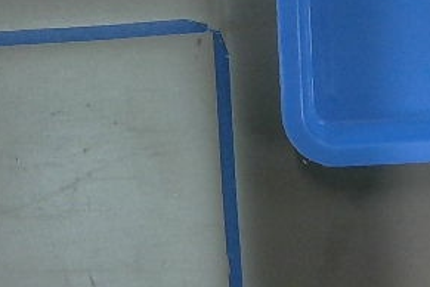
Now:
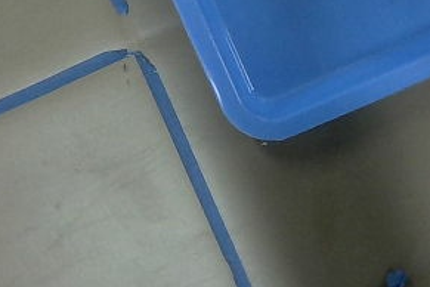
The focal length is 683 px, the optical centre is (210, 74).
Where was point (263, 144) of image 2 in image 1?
[305, 162]
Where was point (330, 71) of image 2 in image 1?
[393, 116]
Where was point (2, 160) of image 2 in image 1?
[47, 88]
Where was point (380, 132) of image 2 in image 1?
[418, 189]
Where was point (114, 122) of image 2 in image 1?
[170, 90]
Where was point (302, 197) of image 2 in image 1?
[321, 224]
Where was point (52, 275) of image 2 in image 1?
[56, 215]
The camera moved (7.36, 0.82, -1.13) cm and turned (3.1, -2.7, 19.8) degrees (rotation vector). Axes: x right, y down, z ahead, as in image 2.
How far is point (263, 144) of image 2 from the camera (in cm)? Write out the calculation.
Same point in image 1: (305, 162)
Lens distortion: small
Corrected for the turn = (305, 162) rotated by (-3.1, 2.7, -19.8) degrees = (369, 156)
Disparity in x = 369 - 263 = 106 px
Pixels from centre = 369 - 210 = 159 px
Depth = (focal length × move right - pixels from centre × move ahead) / disparity = (683 × 7.36 - 159 × (-1.13)) / 106 = (5026.88 - (-179.67)) / 106 = 5206.55 / 106 = 49.1 cm
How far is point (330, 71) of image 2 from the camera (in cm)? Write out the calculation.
Same point in image 1: (393, 116)
Lens distortion: small
Corrected for the turn = (393, 116) rotated by (-3.1, 2.7, -19.8) degrees = (438, 82)
Disparity in x = 438 - 330 = 108 px
Pixels from centre = 438 - 210 = 228 px
Depth = (focal length × move right - pixels from centre × move ahead) / disparity = (683 × 7.36 - 228 × (-1.13)) / 108 = (5026.88 - (-257.64)) / 108 = 5284.52 / 108 = 48.9 cm
